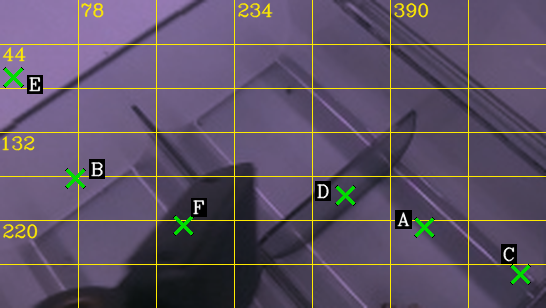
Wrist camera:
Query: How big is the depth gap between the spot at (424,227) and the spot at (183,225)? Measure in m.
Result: 0.083
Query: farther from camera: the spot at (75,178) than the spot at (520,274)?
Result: yes
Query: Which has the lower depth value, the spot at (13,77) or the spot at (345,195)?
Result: spot at (345,195)
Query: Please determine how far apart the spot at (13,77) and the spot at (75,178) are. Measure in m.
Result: 0.067
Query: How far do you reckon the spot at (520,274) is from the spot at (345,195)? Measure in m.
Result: 0.056
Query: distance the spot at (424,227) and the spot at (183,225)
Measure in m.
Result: 0.103
